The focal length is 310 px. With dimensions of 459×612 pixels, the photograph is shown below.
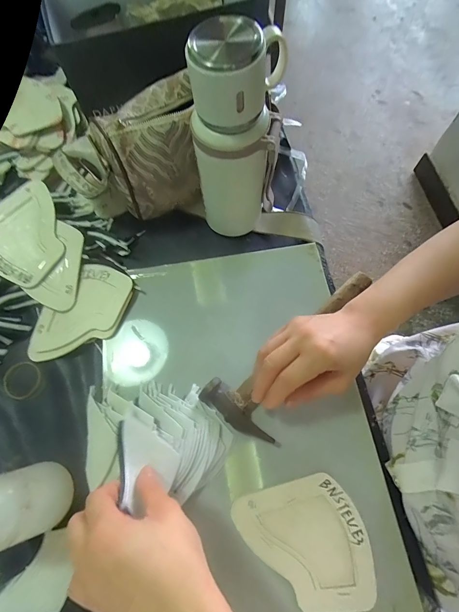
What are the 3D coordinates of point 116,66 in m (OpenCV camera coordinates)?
(-0.254, -0.536, 0.704)

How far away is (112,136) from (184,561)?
39.9 centimetres

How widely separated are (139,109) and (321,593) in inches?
20.95

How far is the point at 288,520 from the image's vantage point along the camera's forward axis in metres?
0.308

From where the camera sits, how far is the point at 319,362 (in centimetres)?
27.7

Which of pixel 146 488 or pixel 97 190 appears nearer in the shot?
pixel 146 488

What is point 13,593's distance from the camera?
297mm

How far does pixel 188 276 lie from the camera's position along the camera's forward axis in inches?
16.37

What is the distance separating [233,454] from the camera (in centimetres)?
32.9

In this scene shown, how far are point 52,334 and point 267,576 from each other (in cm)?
35.1

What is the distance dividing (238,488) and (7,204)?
44.9 cm

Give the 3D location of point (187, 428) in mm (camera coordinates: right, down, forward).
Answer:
(-43, 126, 324)

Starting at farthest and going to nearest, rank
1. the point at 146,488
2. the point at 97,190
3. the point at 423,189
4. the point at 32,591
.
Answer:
the point at 423,189 → the point at 97,190 → the point at 32,591 → the point at 146,488

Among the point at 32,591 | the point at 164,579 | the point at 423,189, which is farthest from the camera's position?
the point at 423,189

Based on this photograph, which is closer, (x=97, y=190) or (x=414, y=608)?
(x=414, y=608)

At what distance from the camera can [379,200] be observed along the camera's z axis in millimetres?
1462

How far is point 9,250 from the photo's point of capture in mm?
399

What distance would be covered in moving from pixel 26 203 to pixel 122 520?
39.6 centimetres

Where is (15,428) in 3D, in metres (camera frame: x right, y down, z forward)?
(-0.252, 0.143, 0.369)

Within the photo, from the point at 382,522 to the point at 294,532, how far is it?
90 mm

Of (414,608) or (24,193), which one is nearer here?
(414,608)

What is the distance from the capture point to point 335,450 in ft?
1.105

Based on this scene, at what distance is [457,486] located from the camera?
0.709 ft
